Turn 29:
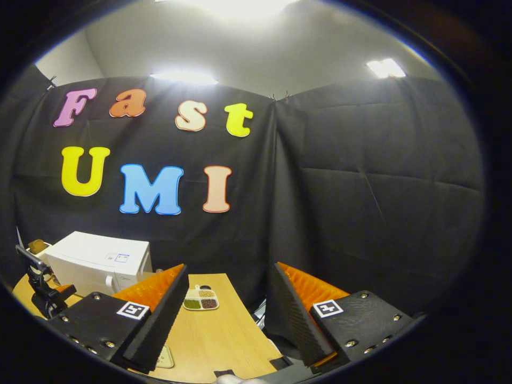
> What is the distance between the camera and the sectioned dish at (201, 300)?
56.4 cm
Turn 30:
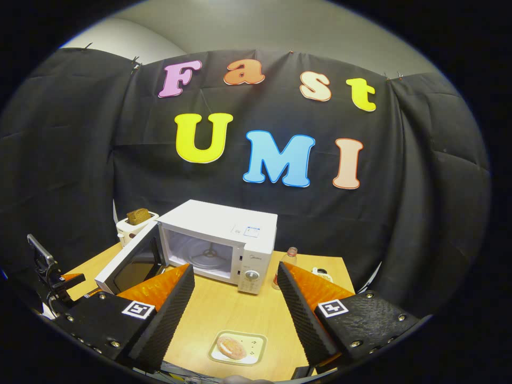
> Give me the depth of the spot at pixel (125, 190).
85.2 cm
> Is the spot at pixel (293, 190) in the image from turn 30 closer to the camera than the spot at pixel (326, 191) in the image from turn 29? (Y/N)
N
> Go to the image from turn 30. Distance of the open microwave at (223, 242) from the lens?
48.6 cm
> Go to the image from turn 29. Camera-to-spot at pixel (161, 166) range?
82.3 cm
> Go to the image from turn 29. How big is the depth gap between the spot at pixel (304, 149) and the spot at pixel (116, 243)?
36.6 cm
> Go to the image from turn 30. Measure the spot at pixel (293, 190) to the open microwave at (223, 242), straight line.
52.0 cm
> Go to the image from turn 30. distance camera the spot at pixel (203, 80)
78.3 cm
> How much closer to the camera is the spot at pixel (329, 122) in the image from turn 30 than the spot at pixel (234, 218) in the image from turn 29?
23.5 cm
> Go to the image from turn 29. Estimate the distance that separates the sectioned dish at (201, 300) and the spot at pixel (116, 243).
46.6 cm
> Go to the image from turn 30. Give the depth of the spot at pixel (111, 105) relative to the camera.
70.4 cm
